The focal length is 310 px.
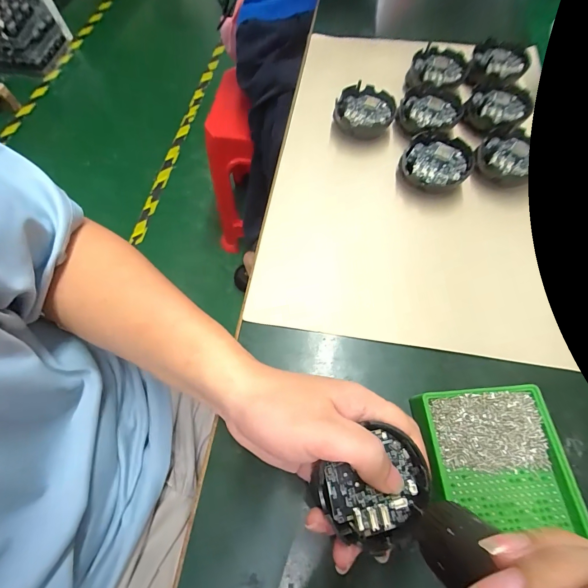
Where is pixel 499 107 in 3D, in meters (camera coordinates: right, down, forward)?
(0.241, -0.218, 0.366)

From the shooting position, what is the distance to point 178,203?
51.51 inches

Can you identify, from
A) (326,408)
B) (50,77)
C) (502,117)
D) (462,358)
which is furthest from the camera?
(50,77)

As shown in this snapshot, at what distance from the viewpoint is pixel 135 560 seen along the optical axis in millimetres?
314

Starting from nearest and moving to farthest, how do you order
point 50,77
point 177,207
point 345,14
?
point 345,14 < point 177,207 < point 50,77

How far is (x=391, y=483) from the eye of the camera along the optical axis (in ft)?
0.63

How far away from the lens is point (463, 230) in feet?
1.12

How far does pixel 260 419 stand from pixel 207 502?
10.5 centimetres

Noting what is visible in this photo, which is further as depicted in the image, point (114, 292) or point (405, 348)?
point (405, 348)

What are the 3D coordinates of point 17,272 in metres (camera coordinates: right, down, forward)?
(-0.185, -0.014, 0.209)

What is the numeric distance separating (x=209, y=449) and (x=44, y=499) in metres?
0.13

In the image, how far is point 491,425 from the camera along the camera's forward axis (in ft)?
0.75

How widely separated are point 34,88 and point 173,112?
809 millimetres

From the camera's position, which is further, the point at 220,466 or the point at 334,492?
the point at 220,466

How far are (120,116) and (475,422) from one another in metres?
1.90

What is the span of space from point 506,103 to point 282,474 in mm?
468

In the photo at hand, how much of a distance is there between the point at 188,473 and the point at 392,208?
1.256 feet

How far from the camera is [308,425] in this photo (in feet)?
0.60

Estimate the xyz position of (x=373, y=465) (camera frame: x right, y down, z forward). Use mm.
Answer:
(46, 100, 182)

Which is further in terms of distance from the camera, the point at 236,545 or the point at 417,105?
the point at 417,105

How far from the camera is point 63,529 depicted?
25.0 cm

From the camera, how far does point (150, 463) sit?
1.089 feet

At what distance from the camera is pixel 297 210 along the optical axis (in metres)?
0.46
